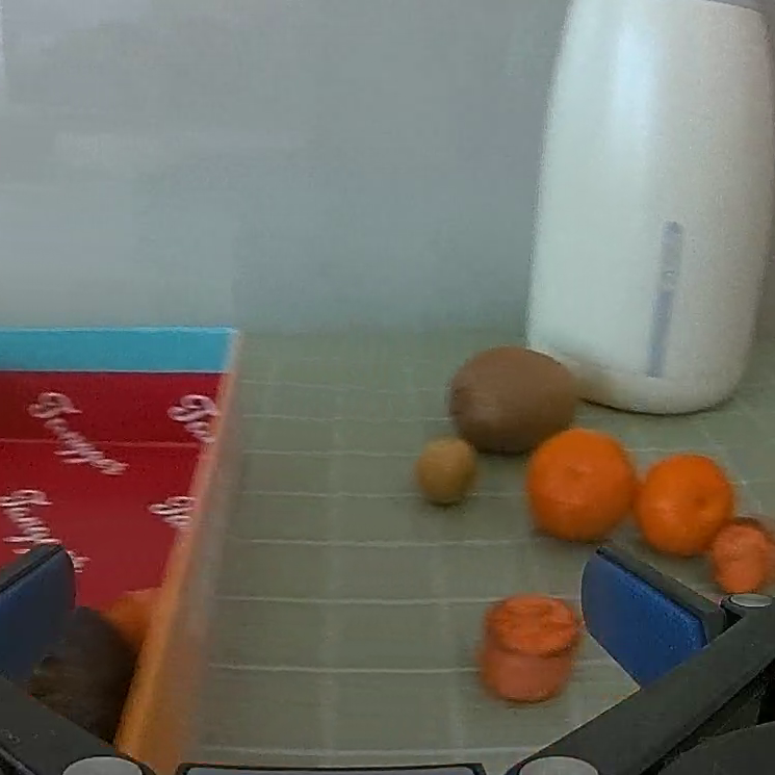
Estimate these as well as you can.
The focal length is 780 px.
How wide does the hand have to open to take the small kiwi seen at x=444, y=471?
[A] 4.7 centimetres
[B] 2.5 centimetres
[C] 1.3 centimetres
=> [B]
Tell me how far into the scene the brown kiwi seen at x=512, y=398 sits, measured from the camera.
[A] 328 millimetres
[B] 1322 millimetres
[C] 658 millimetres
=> [A]
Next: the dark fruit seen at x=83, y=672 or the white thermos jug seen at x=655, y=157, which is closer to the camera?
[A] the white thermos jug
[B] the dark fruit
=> [B]
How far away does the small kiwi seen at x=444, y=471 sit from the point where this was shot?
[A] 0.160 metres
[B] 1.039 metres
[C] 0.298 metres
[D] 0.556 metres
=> [C]
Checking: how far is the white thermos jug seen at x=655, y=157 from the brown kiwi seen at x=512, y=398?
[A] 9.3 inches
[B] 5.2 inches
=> [B]
